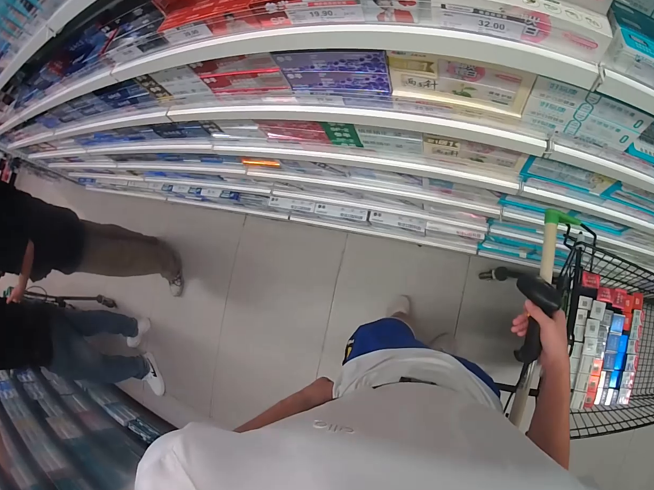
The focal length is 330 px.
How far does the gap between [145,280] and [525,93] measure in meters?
2.09

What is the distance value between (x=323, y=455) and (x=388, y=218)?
1.14 meters

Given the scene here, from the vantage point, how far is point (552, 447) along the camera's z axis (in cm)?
34.6

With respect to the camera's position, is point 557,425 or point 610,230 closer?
point 557,425

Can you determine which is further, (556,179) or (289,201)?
(289,201)

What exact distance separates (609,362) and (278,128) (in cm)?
113.1

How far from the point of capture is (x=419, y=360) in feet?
1.71

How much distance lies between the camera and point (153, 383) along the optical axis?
1690 millimetres

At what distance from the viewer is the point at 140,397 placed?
1.66 m

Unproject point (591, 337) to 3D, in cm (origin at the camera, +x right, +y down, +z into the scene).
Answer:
(74.0, 26.0, 68.2)

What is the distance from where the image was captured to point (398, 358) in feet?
1.79

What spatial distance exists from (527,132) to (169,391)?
2.10 metres

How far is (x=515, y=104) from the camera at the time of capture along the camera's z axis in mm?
433

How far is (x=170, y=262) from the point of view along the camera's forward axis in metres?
1.76

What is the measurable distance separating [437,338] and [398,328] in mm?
675

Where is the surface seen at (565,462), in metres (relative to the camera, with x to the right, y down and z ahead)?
(0.364, 0.343, 0.327)

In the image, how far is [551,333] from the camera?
424 millimetres

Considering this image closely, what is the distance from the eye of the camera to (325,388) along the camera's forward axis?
1.903 ft

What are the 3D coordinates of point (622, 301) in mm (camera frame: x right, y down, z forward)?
(844, 157, 653)

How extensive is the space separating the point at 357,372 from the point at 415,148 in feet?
1.61

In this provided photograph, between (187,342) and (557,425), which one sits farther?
(187,342)

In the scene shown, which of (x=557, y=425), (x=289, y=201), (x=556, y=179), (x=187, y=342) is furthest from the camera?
(x=187, y=342)

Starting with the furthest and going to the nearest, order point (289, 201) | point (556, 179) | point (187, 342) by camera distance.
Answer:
point (187, 342)
point (289, 201)
point (556, 179)
